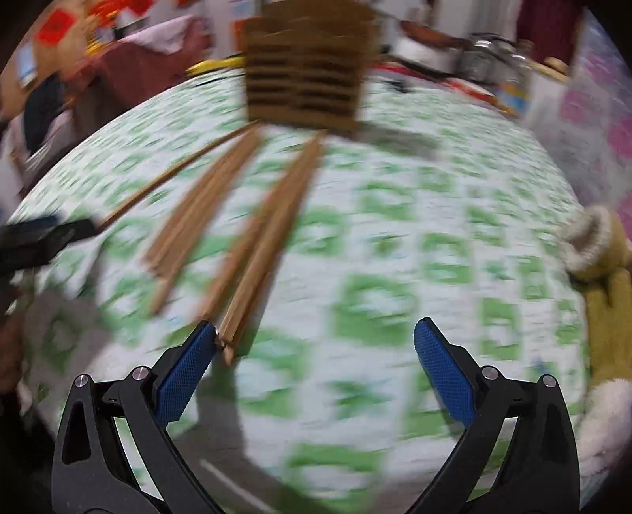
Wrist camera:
Point (252, 179) lies at roughly 19.4 cm from the camera.
The distance between the lens and point (421, 143) is 25.8 cm.
Looking through the camera, point (339, 124) is about 24.2 cm away.
The range from the camera to point (126, 206) is 17.0 cm.
A string stretched from point (111, 246) to point (126, 206) would measure 4.7 cm.
The distance from the camera to point (111, 246) comes out to 14.4 cm.
Of point (368, 459) and point (409, 331), the one farther from the camera is point (409, 331).
